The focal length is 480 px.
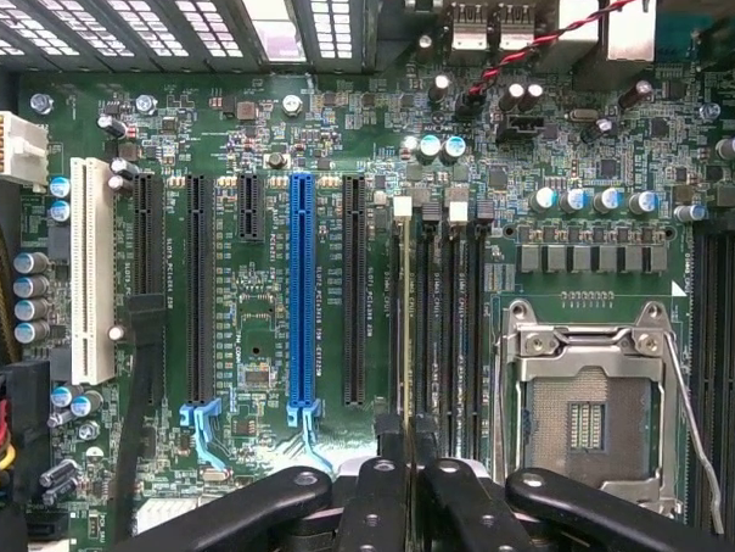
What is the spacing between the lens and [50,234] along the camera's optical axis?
0.19m

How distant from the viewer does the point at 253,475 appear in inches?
7.70

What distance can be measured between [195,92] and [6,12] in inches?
2.42

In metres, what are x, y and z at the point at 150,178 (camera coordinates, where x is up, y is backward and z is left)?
(0.038, -0.187, 0.084)

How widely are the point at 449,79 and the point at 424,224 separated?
0.204 feet

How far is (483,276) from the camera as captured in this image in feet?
0.63

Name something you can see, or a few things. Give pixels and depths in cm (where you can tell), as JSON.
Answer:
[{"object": "blue socket", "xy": [303, 286], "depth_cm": 18.9}, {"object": "metal processor socket", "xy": [587, 408], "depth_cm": 19.3}, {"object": "motherboard", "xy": [264, 347], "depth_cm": 19.5}, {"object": "ram", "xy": [404, 335]}]

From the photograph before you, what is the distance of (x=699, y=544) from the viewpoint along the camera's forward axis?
0.08 metres

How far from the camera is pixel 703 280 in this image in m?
0.19

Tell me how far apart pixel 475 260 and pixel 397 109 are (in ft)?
0.23

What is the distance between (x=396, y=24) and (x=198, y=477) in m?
0.20

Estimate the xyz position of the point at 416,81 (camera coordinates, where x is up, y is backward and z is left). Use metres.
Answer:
(0.079, -0.194, -0.020)

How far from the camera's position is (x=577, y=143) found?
194mm

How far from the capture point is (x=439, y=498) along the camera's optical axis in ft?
0.31

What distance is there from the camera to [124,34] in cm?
16.4
